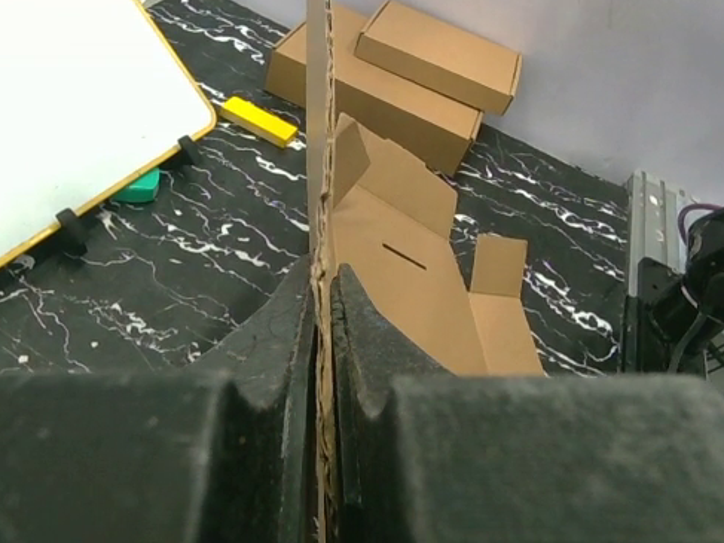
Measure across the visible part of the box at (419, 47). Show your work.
Real size ~ 20.4 cm
Edge pixels: (365, 25), (516, 88)
Size in pixels = sqrt((516 - 365)**2 + (88 - 25)**2) = 164 px
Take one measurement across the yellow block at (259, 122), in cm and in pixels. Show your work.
Real size ~ 8.9 cm
Edge pixels: (225, 104), (292, 139)
Size in pixels = sqrt((292 - 225)**2 + (139 - 104)**2) = 76 px
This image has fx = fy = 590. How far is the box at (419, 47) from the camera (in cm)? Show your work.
Distance from the camera = focal length * real size / size in pixels = 590 * 20.4 / 164 = 73.4 cm
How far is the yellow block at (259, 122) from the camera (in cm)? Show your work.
Distance from the camera = focal length * real size / size in pixels = 590 * 8.9 / 76 = 69.1 cm
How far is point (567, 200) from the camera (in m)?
0.745
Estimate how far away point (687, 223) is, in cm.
77.5
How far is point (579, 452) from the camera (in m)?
0.031
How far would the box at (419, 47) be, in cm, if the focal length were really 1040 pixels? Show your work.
Distance from the camera = focal length * real size / size in pixels = 1040 * 20.4 / 164 = 129.4 cm
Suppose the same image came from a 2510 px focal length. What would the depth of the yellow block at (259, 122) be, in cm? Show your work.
Distance from the camera = focal length * real size / size in pixels = 2510 * 8.9 / 76 = 293.9 cm
